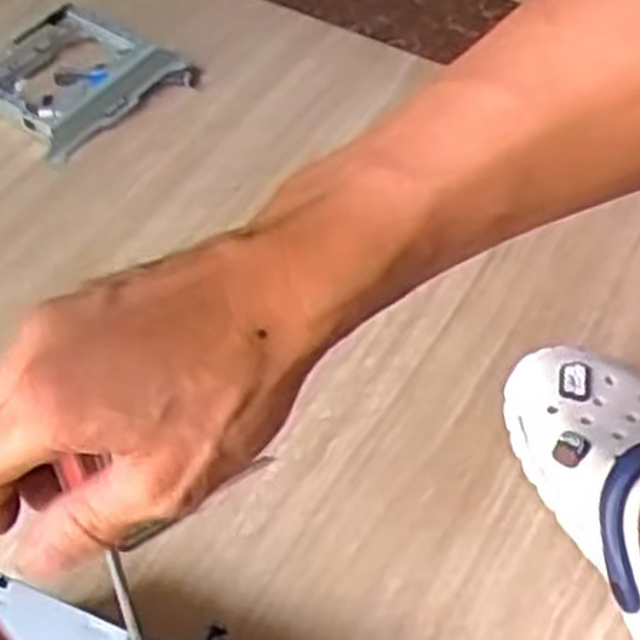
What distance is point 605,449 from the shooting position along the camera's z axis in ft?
2.022

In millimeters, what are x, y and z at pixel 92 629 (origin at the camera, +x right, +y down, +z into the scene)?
(-112, 152, 493)

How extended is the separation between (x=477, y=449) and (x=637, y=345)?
15.3 centimetres

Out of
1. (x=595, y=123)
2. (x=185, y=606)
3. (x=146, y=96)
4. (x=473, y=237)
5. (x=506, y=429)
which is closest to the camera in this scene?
(x=595, y=123)

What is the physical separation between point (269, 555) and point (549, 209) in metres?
0.418

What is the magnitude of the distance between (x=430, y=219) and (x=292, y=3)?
2.729ft

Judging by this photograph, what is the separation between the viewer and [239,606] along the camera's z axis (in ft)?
2.022

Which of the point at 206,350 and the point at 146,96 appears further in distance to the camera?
the point at 146,96

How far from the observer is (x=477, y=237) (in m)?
0.288

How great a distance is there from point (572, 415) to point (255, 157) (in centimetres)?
40.0

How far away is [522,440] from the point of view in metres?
0.679

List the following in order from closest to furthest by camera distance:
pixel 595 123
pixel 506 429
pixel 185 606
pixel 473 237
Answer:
pixel 595 123 < pixel 473 237 < pixel 185 606 < pixel 506 429

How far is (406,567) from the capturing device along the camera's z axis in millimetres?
646

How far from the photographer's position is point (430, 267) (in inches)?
11.76

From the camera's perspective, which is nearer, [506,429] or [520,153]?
[520,153]

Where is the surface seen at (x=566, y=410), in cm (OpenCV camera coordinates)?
(16.3, 6.0, 64.9)

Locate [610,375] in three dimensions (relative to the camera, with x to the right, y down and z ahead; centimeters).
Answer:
(20.0, 3.8, 66.9)

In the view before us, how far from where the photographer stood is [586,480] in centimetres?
61.5

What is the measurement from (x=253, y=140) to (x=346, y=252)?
2.105 ft

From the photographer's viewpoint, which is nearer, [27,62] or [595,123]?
[595,123]

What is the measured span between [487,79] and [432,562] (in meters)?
0.442

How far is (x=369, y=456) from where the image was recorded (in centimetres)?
69.3

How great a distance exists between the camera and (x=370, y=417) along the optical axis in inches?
27.85
